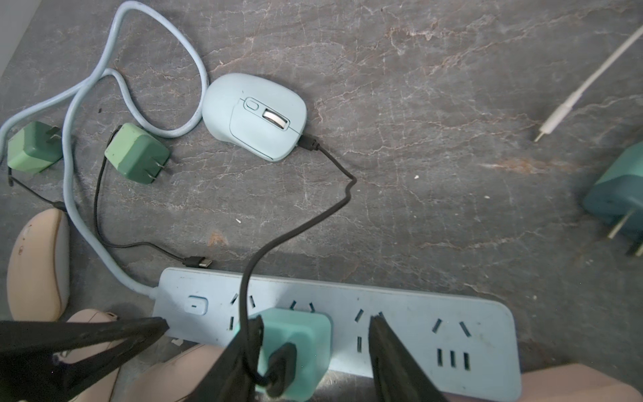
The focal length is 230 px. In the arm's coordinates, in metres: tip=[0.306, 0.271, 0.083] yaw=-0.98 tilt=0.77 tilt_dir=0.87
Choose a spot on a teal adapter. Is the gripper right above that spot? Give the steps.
Teal adapter: at (313, 340)
Where the gripper would land: (322, 321)
Offset right in the picture: about -0.001 m
Offset up in the picture: about -0.005 m
Picture right, in the arm's axes = (cos(yaw), sin(yaw)) = (cos(-0.98), sin(-0.98)) = (0.557, -0.830)
Picture up, in the arm's axes = (-sin(yaw), cos(yaw)) = (0.830, 0.557)
Move = offset right * picture right + offset up * picture up = -0.001 * (0.557, -0.830) + (-0.005) * (0.830, 0.557) = (-0.005, -0.002) m
New position = tip + move = (0.306, 0.271) + (-0.005, -0.002) = (0.301, 0.269) m
Length of the move = sqrt((-0.005)^2 + (-0.002)^2) = 0.005 m
Lined up (within 0.02 m)? 0.005 < 0.02, so yes
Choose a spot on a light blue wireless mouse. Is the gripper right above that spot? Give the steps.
Light blue wireless mouse: at (254, 115)
Where the gripper would land: (322, 321)
Offset right in the picture: about -0.060 m
Offset up in the picture: about 0.131 m
Picture right, in the arm's axes = (cos(yaw), sin(yaw)) = (cos(-0.98), sin(-0.98)) = (0.557, -0.830)
Picture up, in the arm's axes = (-sin(yaw), cos(yaw)) = (0.830, 0.557)
Move = offset right * picture right + offset up * picture up = -0.060 * (0.557, -0.830) + 0.131 * (0.830, 0.557) = (0.075, 0.123) m
New position = tip + move = (0.306, 0.271) + (0.075, 0.123) = (0.381, 0.394) m
Length of the move = sqrt(0.075^2 + 0.123^2) = 0.144 m
Lined up (within 0.02 m)? 0.144 >= 0.02, so no
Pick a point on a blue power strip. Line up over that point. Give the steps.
Blue power strip: at (417, 313)
Where the gripper would land: (322, 321)
Offset right in the picture: about 0.047 m
Offset up in the picture: about 0.000 m
Picture right, in the arm's axes = (cos(yaw), sin(yaw)) = (cos(-0.98), sin(-0.98)) = (0.557, -0.830)
Picture up, in the arm's axes = (-sin(yaw), cos(yaw)) = (0.830, 0.557)
Move = offset right * picture right + offset up * picture up = 0.047 * (0.557, -0.830) + 0.000 * (0.830, 0.557) = (0.026, -0.039) m
New position = tip + move = (0.306, 0.271) + (0.026, -0.039) = (0.332, 0.232) m
Length of the move = sqrt(0.026^2 + (-0.039)^2) = 0.047 m
Already lined up (within 0.02 m)? 0.047 >= 0.02, so no
